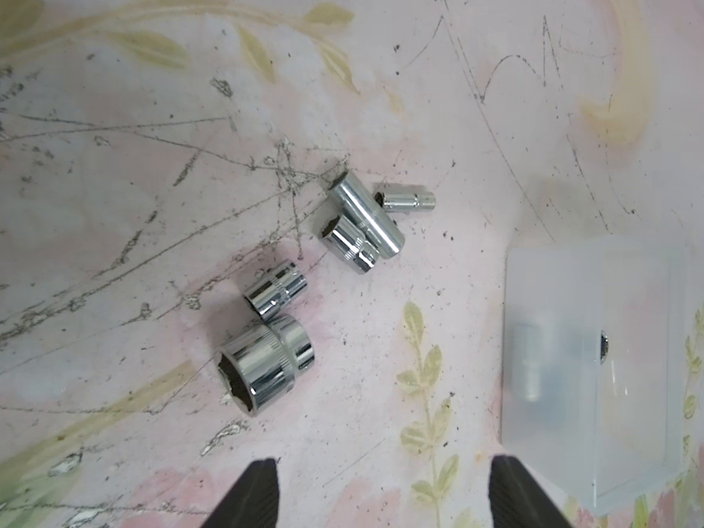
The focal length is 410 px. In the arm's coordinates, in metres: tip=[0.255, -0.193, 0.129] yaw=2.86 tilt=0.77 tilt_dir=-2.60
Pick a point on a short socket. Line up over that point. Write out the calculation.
Short socket: pixel (345, 238)
Where the gripper would land: (271, 399)
Gap right in the image ≈ 0.040 m
Gap up in the image ≈ 0.065 m
Image right, in the arm's axes = (cos(yaw), sin(yaw)) = (cos(2.86), sin(2.86)) = (-0.961, 0.278)
Image up, in the arm's axes = (-sin(yaw), cos(yaw)) = (-0.278, -0.961)
Move = gap right × image right + gap up × image up = 0.040 × (-0.961, 0.278) + 0.065 × (-0.278, -0.961) = (-0.057, -0.051) m
New position = tip + move = (0.255, -0.193) + (-0.057, -0.051) = (0.198, -0.244) m
Distance to move = √((-0.057)² + (-0.051)²) = 0.076 m
Already lined up (within 0.02 m)? 0.076 ≥ 0.02, so no
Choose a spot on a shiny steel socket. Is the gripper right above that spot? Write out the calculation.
Shiny steel socket: pixel (268, 356)
Where the gripper would land: (271, 399)
Gap right in the image ≈ -0.002 m
Gap up in the image ≈ 0.016 m
Image right, in the arm's axes = (cos(yaw), sin(yaw)) = (cos(2.86), sin(2.86)) = (-0.961, 0.278)
Image up, in the arm's axes = (-sin(yaw), cos(yaw)) = (-0.278, -0.961)
Move = gap right × image right + gap up × image up = -0.002 × (-0.961, 0.278) + 0.016 × (-0.278, -0.961) = (-0.003, -0.016) m
New position = tip + move = (0.255, -0.193) + (-0.003, -0.016) = (0.252, -0.209) m
Distance to move = √((-0.003)² + (-0.016)²) = 0.016 m
Lined up (within 0.02 m)? 0.016 < 0.02, so yes
